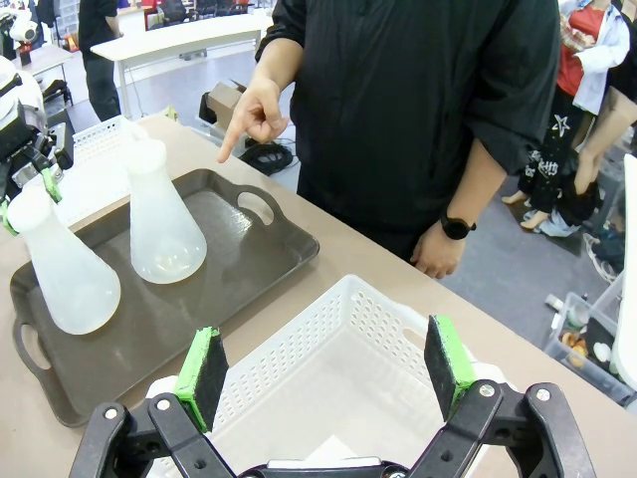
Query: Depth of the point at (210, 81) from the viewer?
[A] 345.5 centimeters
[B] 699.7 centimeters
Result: A
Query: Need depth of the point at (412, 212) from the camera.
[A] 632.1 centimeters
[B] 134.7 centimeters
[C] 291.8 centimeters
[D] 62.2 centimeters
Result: D
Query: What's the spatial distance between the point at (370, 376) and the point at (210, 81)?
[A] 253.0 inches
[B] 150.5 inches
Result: B
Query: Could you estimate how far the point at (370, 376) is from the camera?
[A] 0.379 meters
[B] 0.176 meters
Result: A
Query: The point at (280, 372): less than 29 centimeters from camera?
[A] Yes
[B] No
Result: B
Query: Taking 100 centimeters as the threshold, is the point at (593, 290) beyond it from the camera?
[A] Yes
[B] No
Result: A
